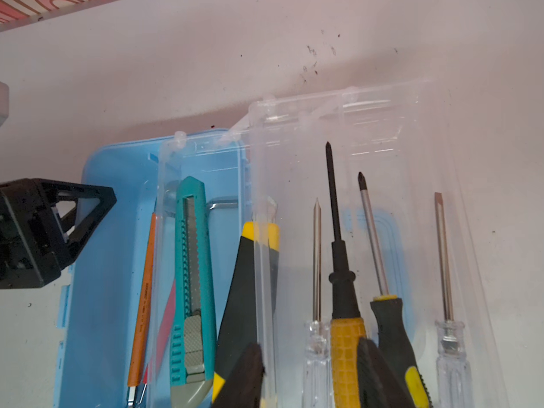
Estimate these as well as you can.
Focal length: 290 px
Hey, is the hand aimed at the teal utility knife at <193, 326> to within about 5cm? No.
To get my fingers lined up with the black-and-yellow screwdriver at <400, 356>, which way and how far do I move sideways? 5.3cm to the right.
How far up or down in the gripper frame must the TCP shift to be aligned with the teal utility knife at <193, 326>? 8.4cm down.
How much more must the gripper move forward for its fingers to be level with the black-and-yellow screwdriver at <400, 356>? Roughly 3.9cm.
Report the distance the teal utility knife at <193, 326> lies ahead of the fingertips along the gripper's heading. Roughly 8.2cm.
